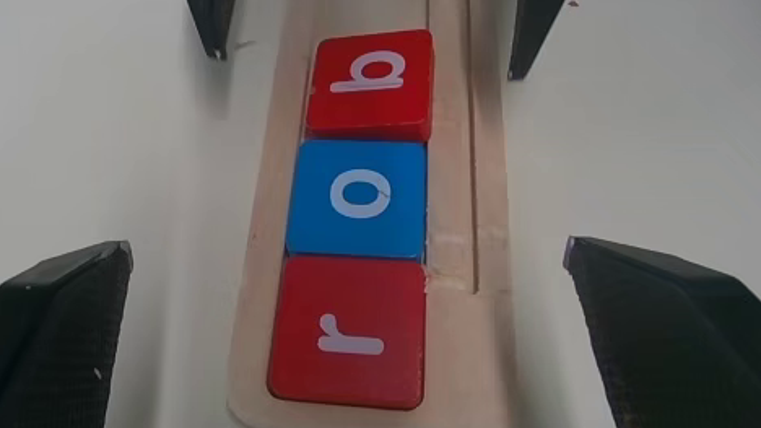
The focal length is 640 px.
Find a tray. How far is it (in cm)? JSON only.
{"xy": [478, 345], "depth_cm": 12.0}
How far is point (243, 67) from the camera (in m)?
0.17
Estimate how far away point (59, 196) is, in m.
0.16
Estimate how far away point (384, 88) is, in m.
0.14
